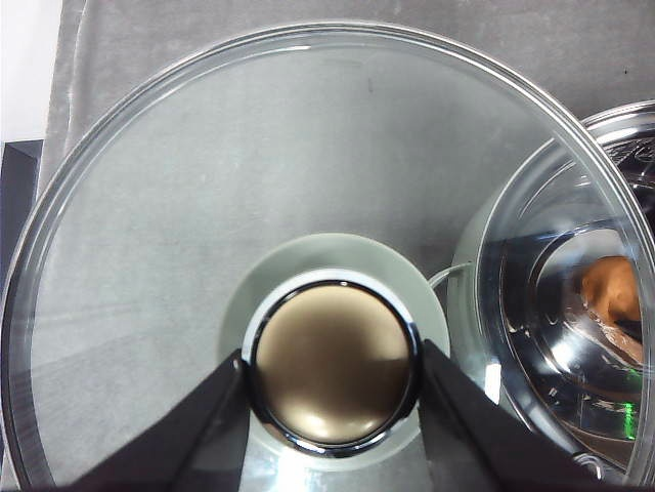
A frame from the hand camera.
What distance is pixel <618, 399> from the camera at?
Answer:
Depth: 33.6 cm.
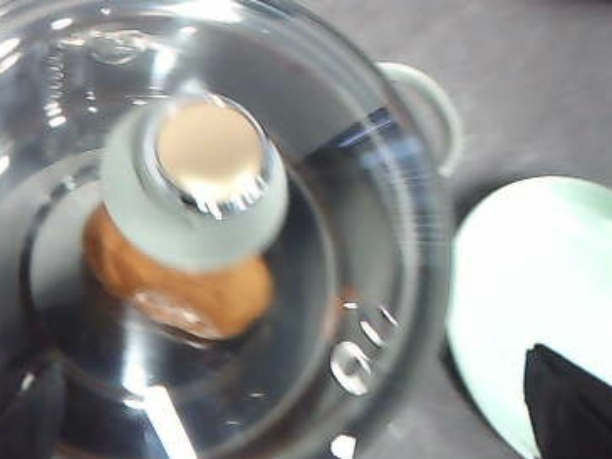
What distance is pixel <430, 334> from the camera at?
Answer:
Depth: 33.6 cm.
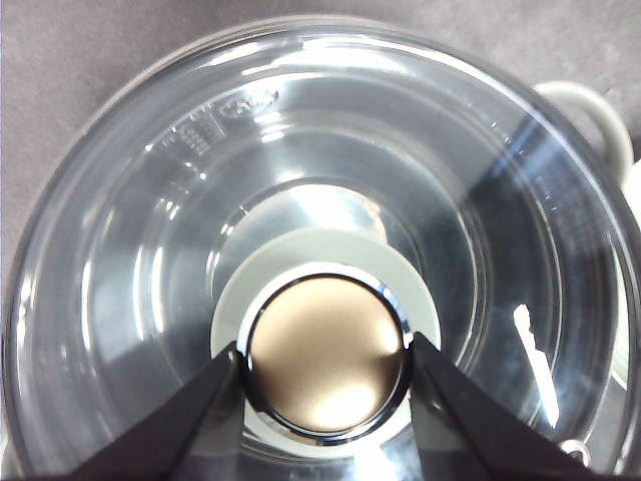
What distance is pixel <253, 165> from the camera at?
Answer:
Depth: 25.7 cm.
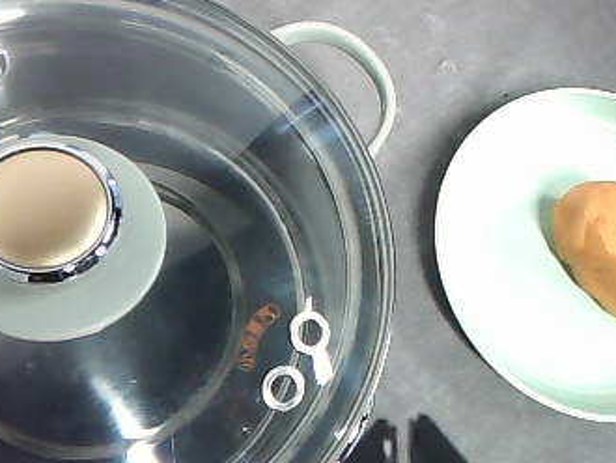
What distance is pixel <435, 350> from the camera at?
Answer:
Depth: 47.9 cm.
